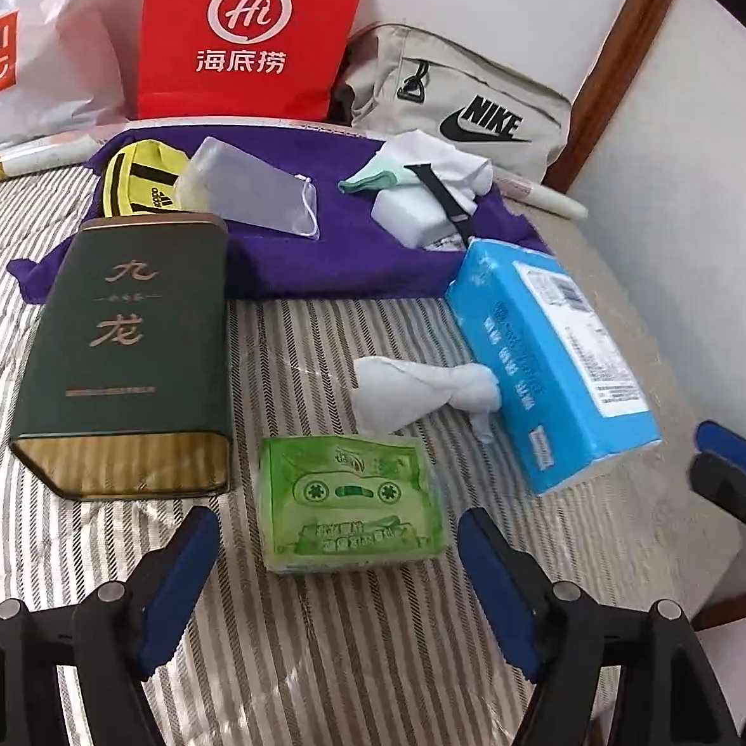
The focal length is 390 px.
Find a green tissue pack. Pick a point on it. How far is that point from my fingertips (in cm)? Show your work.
Where the fingertips would meet: at (338, 512), depth ≈ 13.1 cm
Green tissue pack: at (336, 501), depth ≈ 14.8 cm
Ahead = object depth - fingertip depth = 14.8 - 13.1 = 1.7 cm
Right of the fingertips ≈ -0.1 cm
Down from the fingertips ≈ 0.0 cm
Straight-line distance = √(ahead² + right² + down²) = √(1.7² + (-0.1)² + 0.0²) = 1.7 cm
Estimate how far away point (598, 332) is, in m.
0.208
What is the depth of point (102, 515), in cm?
14.2
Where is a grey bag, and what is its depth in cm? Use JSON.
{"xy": [403, 80], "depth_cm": 33.3}
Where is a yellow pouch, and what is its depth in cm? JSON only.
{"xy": [139, 180], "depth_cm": 20.2}
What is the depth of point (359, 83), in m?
0.345
